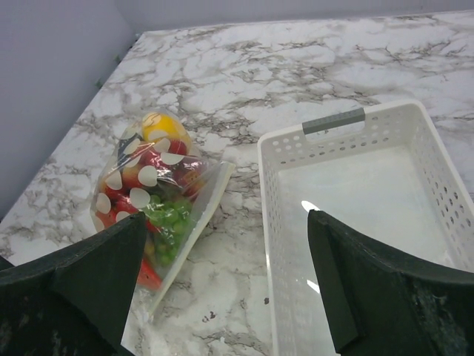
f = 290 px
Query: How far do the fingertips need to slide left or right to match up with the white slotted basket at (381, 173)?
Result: right 20.6 centimetres
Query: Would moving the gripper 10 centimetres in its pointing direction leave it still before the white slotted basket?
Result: yep
